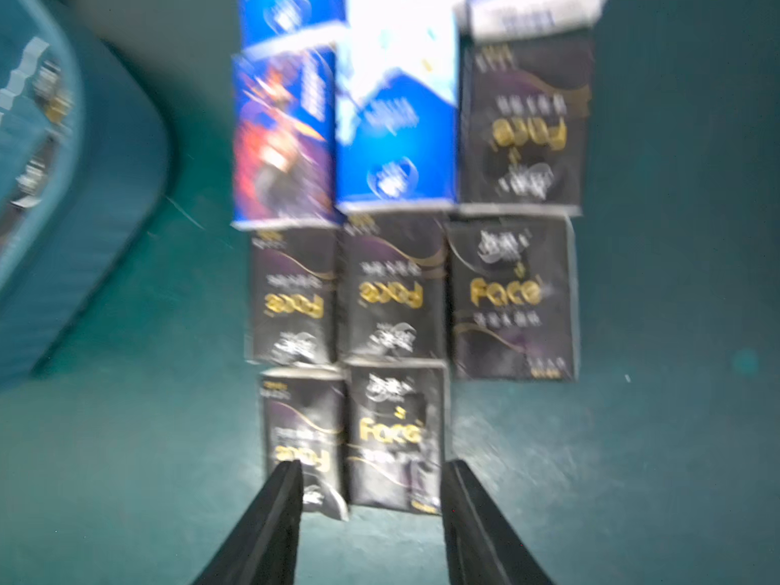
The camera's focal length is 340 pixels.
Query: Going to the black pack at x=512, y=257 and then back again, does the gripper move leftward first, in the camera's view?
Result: No
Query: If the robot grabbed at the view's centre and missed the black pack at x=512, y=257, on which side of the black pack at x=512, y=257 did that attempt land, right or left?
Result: Left
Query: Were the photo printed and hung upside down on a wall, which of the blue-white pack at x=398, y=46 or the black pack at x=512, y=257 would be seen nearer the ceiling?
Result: The black pack
